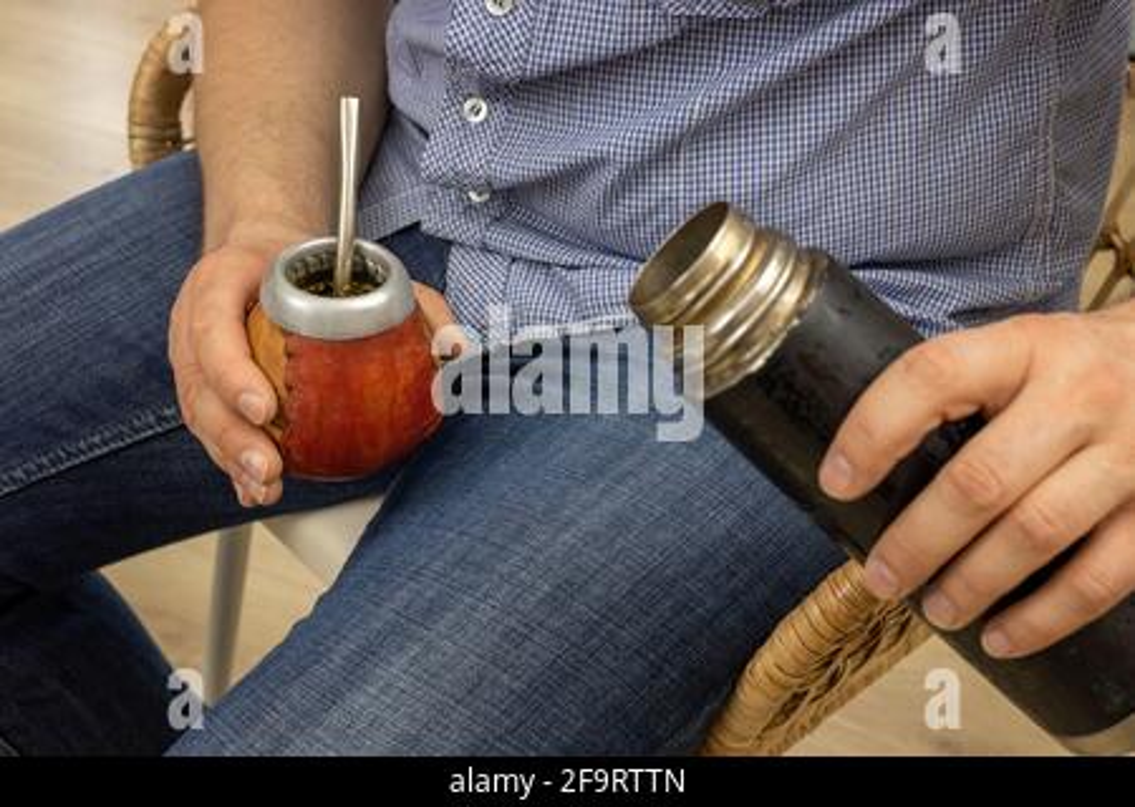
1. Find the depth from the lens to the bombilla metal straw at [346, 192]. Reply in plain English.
About 96.6 centimetres.
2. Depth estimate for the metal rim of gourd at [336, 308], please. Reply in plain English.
Roughly 94.8 centimetres.
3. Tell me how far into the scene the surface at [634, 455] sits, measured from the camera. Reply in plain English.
Maybe 108.7 centimetres.
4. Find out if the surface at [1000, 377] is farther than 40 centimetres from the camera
yes
